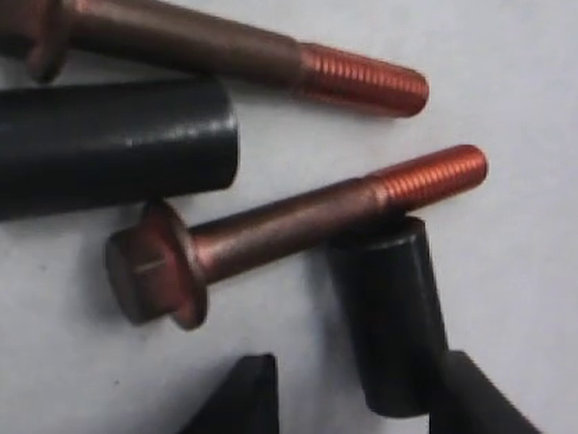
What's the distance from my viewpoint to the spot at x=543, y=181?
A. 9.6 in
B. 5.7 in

B. 5.7 in

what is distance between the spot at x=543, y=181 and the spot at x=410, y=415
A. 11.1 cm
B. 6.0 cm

B. 6.0 cm

